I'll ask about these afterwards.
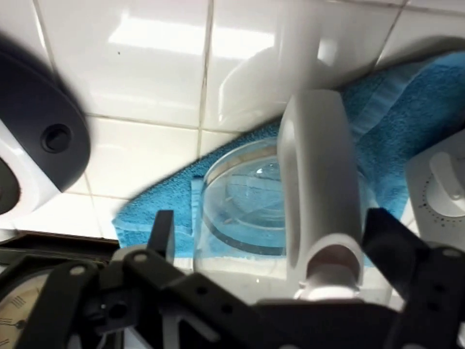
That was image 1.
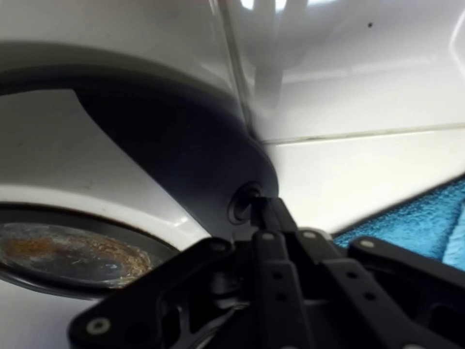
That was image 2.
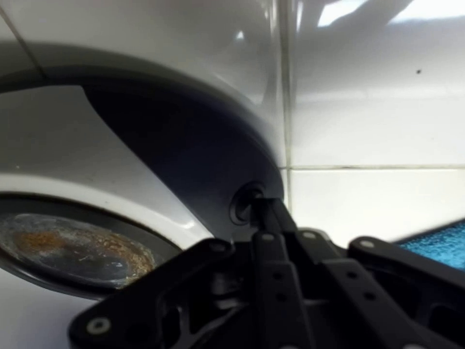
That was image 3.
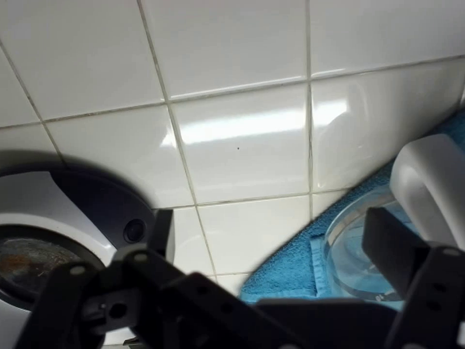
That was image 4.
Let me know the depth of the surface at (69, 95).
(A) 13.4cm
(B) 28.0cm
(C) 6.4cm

B

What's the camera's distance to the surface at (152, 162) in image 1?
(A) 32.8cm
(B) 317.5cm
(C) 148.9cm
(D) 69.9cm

A

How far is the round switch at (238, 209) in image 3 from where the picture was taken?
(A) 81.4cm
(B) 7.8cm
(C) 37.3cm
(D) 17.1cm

D

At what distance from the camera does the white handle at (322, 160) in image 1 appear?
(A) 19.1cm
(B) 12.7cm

A

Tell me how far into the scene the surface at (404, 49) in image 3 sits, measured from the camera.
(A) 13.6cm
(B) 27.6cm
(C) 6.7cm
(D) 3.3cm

A

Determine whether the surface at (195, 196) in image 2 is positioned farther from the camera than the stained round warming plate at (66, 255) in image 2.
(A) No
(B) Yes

A

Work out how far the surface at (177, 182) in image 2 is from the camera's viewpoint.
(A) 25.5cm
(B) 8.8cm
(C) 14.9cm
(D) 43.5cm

C

